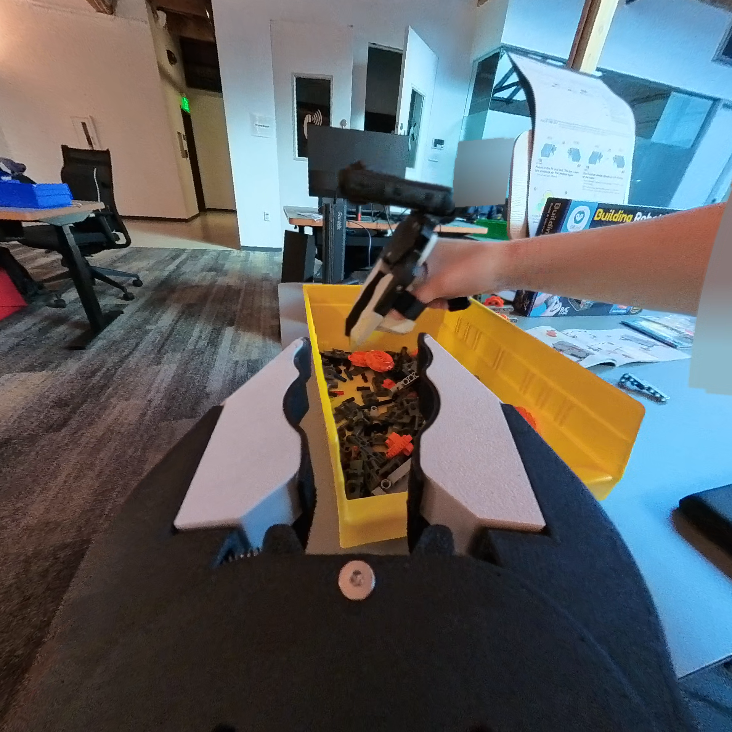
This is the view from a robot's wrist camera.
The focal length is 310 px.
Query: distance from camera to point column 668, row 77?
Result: 393.8 cm
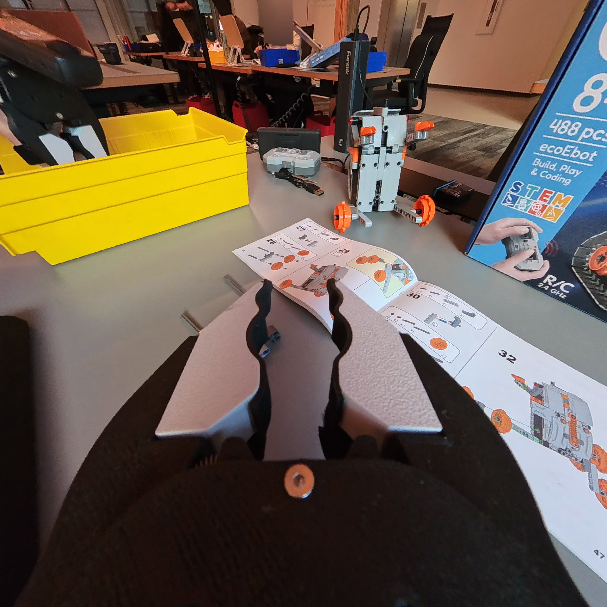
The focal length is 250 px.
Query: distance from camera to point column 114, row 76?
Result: 108.1 cm
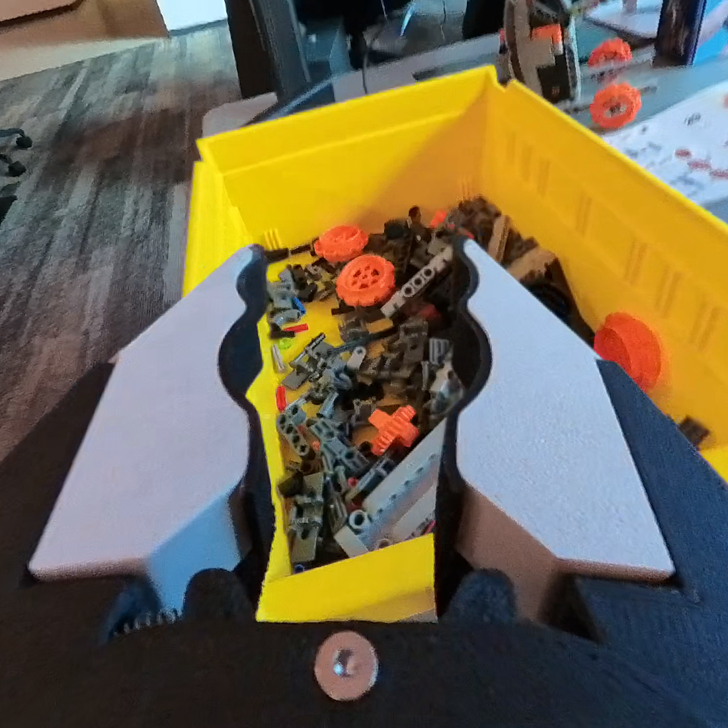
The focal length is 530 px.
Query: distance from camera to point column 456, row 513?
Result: 7.5 cm
